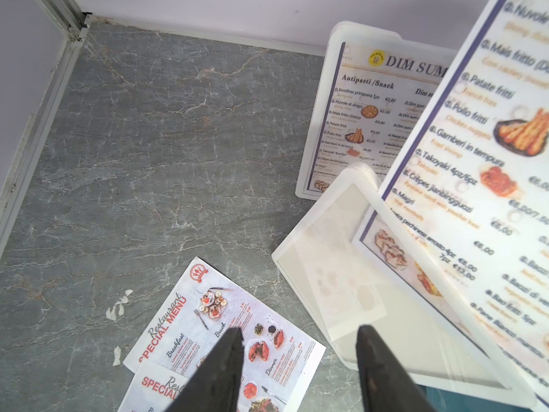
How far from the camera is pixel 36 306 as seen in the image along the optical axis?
326 mm

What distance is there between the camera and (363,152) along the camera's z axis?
0.914 feet

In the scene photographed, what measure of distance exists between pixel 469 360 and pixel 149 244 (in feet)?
1.18

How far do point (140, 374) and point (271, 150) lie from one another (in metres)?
0.33

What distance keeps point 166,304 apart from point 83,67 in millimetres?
383

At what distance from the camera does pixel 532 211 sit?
0.11 m

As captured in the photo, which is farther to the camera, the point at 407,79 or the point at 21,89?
the point at 21,89

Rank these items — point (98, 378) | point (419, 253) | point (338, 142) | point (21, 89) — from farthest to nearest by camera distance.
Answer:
point (21, 89), point (98, 378), point (338, 142), point (419, 253)

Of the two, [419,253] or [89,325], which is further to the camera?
[89,325]

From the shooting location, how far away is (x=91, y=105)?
1.325 ft

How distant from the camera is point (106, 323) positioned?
0.32 m

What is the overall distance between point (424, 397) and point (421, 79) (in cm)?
22.7

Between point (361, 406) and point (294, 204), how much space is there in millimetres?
263

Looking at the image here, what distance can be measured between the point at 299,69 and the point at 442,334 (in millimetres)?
426

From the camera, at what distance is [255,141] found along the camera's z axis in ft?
1.30

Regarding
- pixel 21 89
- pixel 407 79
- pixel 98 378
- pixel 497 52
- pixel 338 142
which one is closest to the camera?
pixel 497 52

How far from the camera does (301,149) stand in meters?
0.39

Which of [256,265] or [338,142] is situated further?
[256,265]

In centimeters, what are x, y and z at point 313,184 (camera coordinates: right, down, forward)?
(5.8, -2.9, 34.0)

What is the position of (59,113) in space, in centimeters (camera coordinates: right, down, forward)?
(-32.5, -13.2, 39.9)

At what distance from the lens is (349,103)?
23.4cm

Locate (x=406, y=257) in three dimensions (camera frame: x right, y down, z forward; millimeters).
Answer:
(87, 31, 152)

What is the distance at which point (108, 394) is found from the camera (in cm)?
30.2
